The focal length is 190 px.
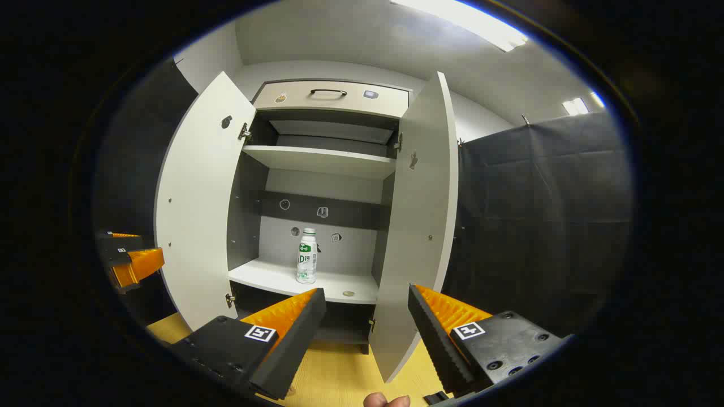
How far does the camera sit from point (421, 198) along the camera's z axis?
307 mm

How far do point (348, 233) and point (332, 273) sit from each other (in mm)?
197

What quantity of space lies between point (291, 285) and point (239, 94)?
0.647 meters

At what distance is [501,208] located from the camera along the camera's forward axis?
839 millimetres

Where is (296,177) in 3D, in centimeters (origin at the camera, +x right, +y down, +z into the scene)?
(-27.9, -14.6, 70.9)

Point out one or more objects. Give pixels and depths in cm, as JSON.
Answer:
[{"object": "bottle", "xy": [306, 256], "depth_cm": 51.4}]

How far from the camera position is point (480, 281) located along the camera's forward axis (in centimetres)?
84.9

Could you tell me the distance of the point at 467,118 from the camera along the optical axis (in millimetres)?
2248

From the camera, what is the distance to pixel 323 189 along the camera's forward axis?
724mm

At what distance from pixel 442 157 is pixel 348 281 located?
55.8 centimetres

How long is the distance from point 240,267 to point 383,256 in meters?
0.502

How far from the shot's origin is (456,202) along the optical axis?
0.221 meters

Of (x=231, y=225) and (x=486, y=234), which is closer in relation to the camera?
(x=231, y=225)

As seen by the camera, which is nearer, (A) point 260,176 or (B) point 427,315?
(B) point 427,315

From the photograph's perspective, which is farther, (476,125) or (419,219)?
(476,125)

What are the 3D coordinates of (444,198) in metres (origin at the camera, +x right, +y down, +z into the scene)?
(0.111, -0.015, 0.230)

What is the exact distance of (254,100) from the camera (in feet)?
1.384

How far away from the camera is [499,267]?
0.755 meters
